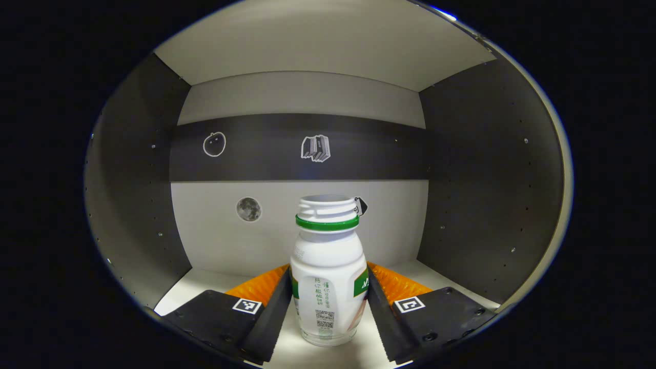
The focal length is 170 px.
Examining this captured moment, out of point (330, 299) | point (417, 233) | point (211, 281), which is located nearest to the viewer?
point (330, 299)

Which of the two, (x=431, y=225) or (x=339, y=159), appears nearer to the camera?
(x=339, y=159)

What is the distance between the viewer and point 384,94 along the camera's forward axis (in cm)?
25.7

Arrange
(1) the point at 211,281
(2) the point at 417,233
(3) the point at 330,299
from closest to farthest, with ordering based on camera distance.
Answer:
(3) the point at 330,299 → (1) the point at 211,281 → (2) the point at 417,233

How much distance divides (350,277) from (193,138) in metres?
0.311

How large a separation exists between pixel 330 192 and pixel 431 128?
9.91 inches

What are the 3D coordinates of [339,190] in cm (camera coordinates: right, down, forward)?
(1.8, 0.6, 25.2)

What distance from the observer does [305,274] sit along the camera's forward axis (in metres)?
0.085

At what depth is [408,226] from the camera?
288mm

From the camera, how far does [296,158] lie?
0.775ft

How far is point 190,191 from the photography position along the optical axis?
20.8 cm

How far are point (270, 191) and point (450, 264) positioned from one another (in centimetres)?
35.0

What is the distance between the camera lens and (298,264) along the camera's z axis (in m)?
0.091

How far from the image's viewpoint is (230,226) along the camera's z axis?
22.8cm

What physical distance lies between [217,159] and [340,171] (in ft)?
0.649

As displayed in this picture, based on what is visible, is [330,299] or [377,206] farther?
[377,206]

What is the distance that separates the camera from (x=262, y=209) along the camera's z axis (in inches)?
9.24

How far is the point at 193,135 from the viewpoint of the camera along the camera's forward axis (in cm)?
19.9

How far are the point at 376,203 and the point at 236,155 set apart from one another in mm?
243

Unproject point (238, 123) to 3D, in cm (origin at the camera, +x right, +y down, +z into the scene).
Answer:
(-14.2, -11.6, 21.5)

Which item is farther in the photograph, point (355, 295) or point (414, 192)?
point (414, 192)

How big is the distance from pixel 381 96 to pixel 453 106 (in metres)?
0.142

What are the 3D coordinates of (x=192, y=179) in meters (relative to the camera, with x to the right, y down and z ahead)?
(-0.225, -0.014, 0.207)
